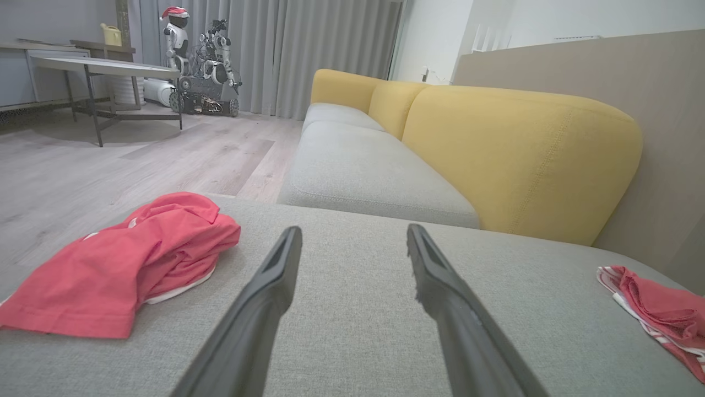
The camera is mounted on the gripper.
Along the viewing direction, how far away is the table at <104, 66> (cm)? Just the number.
144.3
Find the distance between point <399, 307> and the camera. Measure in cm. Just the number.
29.9
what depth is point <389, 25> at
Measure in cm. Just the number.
326.1
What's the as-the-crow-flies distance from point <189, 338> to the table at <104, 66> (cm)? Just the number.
198.1
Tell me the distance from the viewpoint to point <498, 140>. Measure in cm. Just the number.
78.9
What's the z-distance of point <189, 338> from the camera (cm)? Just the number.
23.0
